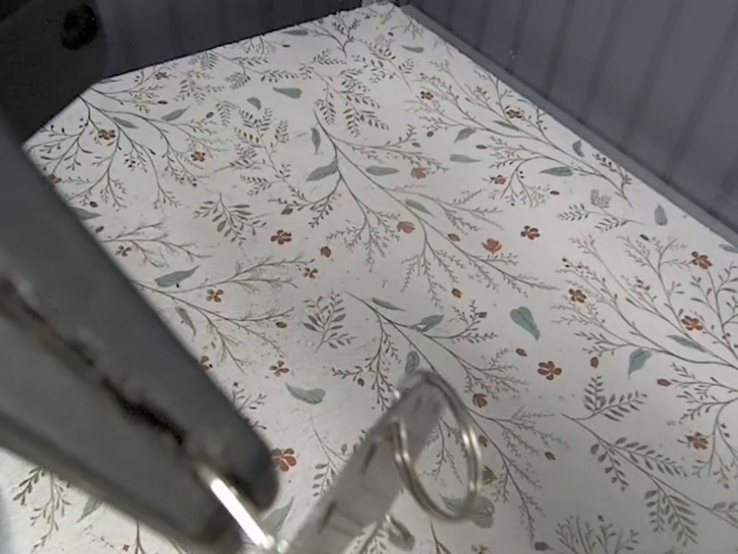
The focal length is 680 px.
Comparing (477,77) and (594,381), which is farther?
(477,77)

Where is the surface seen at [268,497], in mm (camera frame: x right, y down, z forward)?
(-9, 19, 61)

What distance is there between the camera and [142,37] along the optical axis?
763mm

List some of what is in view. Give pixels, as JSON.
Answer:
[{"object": "small split ring", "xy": [435, 457]}]

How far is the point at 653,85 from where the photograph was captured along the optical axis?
0.668 m

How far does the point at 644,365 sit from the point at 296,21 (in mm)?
590

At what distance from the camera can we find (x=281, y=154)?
2.122 ft

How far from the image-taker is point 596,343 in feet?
1.675

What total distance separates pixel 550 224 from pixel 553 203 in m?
0.030

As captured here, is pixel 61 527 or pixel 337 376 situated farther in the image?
pixel 337 376

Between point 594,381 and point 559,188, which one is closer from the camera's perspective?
point 594,381

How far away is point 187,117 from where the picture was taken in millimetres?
674

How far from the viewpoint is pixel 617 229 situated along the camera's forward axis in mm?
604

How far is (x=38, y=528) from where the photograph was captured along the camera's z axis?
385mm

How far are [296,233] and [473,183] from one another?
17.4 centimetres

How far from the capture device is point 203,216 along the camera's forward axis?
58.0 centimetres

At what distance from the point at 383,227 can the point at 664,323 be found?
23.8cm

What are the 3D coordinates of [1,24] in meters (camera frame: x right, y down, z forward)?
(-0.054, -0.034, 0.105)
